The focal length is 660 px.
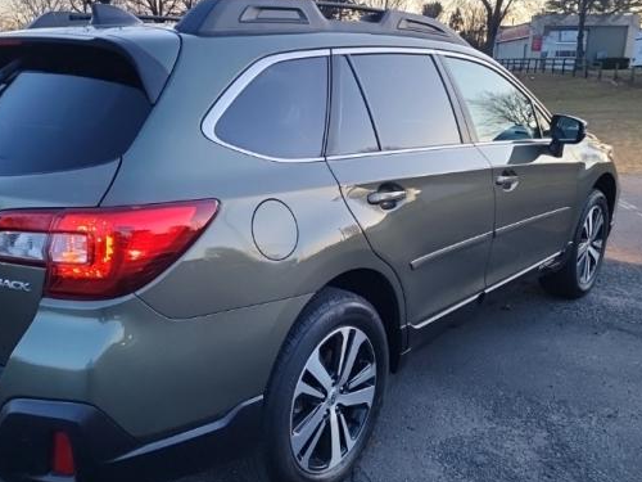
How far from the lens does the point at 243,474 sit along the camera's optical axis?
2.71 metres

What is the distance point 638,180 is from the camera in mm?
10127

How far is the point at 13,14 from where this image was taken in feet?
135

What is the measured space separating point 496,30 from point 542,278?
32.0 m

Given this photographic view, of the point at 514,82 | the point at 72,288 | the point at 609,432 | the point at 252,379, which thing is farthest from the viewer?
the point at 514,82

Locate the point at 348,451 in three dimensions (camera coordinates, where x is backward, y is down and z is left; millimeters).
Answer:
(-2689, 838, -105)

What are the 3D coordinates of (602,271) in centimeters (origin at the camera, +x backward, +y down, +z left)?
(-568, 25, -229)

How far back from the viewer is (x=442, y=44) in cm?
345

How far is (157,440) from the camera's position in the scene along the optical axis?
76.1 inches

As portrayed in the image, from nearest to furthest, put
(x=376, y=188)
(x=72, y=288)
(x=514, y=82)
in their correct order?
1. (x=72, y=288)
2. (x=376, y=188)
3. (x=514, y=82)

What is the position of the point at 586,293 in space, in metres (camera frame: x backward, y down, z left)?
(-5.07, 0.38, -1.92)

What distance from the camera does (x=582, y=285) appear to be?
497cm

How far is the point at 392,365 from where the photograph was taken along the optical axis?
3030mm

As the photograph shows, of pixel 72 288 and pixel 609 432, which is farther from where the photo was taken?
pixel 609 432

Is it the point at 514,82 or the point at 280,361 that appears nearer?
the point at 280,361

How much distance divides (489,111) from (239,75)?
1941 millimetres

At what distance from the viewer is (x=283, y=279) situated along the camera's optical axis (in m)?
2.16

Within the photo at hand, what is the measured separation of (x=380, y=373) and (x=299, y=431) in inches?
20.2

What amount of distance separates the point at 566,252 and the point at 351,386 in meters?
2.53

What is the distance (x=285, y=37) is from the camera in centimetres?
250

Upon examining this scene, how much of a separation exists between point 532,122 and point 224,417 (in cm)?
292

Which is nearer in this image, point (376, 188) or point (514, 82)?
point (376, 188)

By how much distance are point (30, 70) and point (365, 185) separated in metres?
1.30
